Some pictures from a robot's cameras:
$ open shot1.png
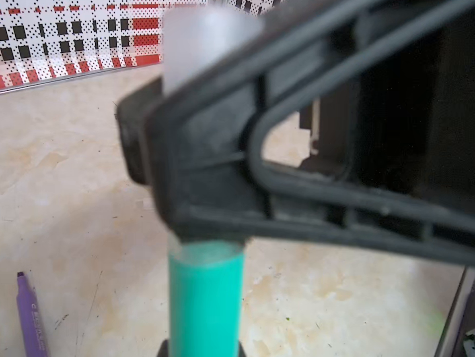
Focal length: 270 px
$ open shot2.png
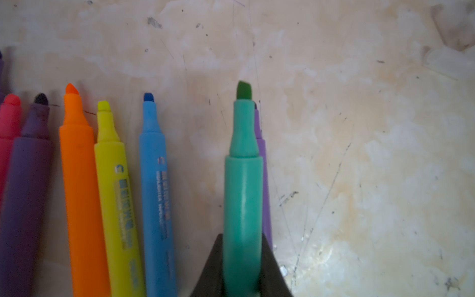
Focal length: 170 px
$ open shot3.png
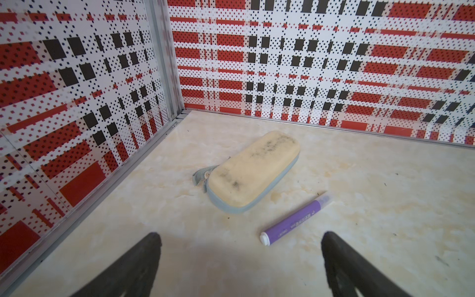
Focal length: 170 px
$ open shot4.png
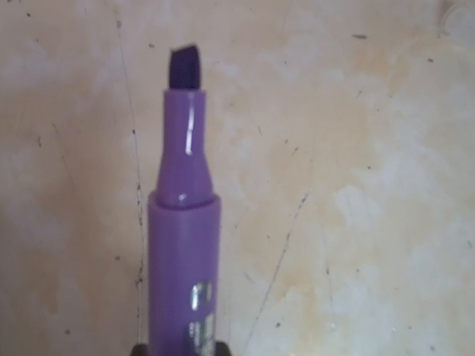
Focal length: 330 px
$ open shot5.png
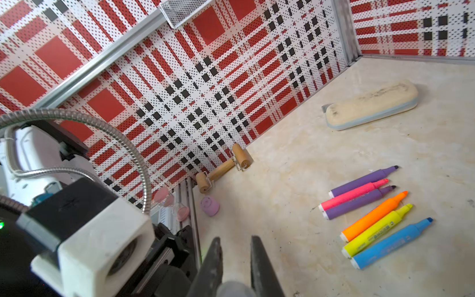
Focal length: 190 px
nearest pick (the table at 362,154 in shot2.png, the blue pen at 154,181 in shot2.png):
The blue pen.
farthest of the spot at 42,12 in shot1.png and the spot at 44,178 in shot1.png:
The spot at 42,12 in shot1.png.
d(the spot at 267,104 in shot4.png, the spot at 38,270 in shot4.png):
10.9 cm.
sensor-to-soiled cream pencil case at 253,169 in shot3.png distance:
23.9 cm.
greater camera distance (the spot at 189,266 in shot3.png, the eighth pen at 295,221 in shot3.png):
The eighth pen at 295,221 in shot3.png.
